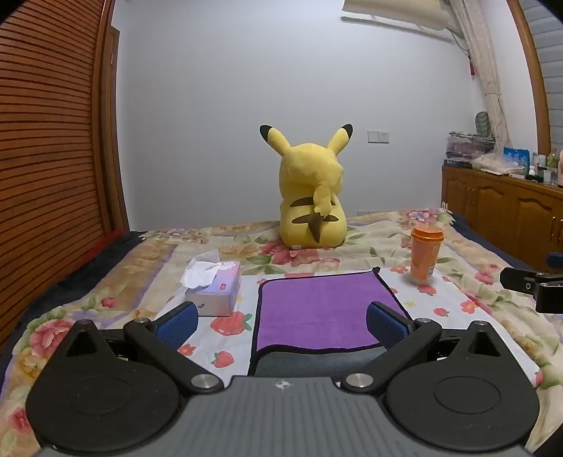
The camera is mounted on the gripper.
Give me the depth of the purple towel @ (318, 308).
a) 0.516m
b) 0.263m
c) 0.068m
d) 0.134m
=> a
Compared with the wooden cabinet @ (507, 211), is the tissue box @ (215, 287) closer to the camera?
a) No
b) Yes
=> b
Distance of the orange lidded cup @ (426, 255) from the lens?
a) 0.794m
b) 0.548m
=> b
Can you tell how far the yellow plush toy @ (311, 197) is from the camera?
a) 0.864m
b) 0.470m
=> a
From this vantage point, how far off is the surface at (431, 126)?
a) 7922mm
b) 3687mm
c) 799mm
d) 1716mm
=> d
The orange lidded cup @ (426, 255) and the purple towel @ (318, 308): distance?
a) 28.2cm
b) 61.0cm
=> a
